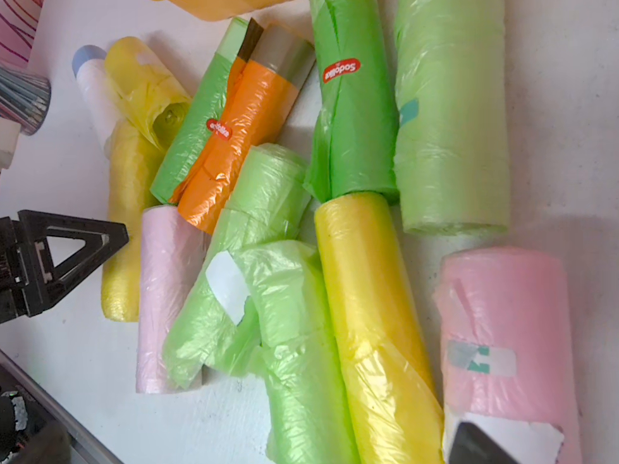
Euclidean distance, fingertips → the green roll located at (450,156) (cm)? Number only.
16.1
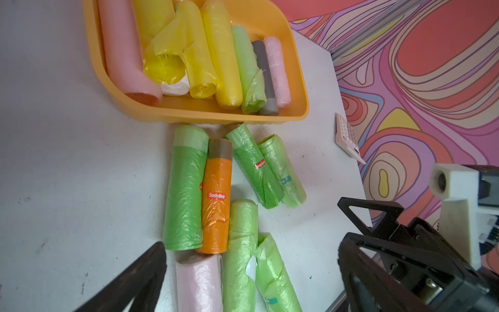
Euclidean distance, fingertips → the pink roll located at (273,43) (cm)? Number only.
39.4
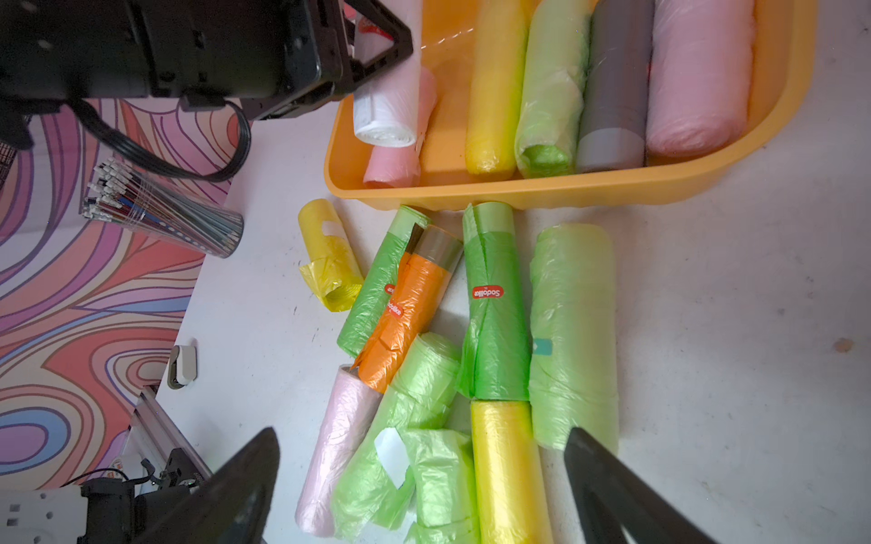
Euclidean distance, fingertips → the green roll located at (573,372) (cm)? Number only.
13.4
